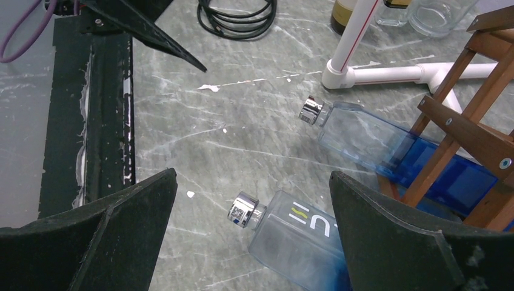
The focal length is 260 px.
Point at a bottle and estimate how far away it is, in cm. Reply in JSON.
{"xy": [295, 245], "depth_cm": 24.7}
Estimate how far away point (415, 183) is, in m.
0.272
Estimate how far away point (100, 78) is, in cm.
42.5
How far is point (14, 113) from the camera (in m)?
0.389
